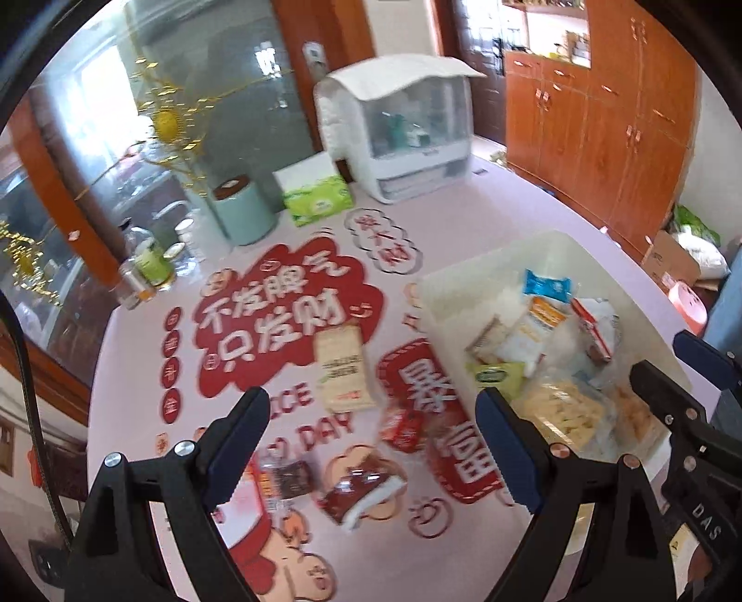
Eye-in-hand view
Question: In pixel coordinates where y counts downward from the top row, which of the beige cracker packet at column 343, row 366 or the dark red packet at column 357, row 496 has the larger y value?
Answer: The dark red packet

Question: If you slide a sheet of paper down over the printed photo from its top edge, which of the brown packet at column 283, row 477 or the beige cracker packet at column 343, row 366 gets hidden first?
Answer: The beige cracker packet

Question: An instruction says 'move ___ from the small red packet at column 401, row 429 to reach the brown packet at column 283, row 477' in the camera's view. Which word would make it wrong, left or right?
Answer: Right

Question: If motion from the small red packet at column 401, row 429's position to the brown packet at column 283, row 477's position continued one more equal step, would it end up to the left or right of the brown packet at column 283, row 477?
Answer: Left

